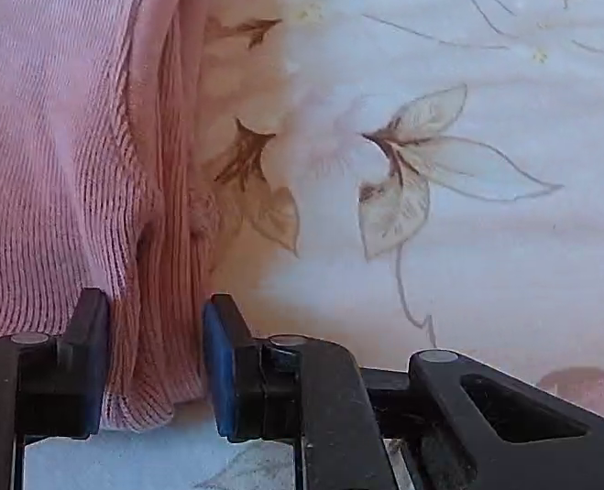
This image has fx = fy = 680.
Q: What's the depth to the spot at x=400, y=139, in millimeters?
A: Its depth is about 197 millimeters.
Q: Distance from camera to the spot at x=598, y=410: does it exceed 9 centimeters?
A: yes
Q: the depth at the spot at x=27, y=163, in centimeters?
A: Roughly 16 centimeters.
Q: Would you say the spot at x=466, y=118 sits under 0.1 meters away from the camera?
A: no
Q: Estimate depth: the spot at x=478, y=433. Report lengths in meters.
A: Approximately 0.07 meters.
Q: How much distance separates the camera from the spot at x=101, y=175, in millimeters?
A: I'd say 147 millimeters.
